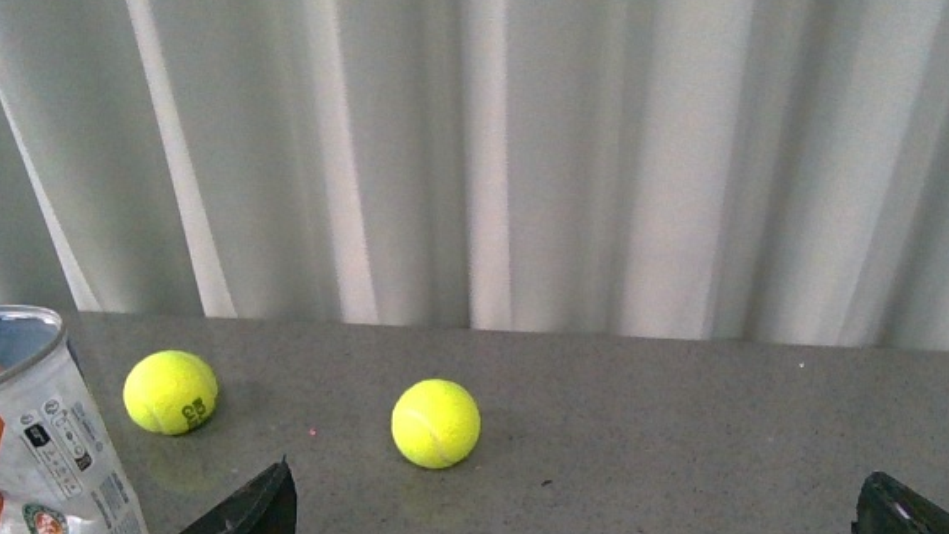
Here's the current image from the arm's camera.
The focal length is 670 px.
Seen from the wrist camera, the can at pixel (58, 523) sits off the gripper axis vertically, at 13.8 cm down.
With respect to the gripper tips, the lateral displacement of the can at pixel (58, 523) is 19.8 cm left.
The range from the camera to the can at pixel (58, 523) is 28.0 cm.
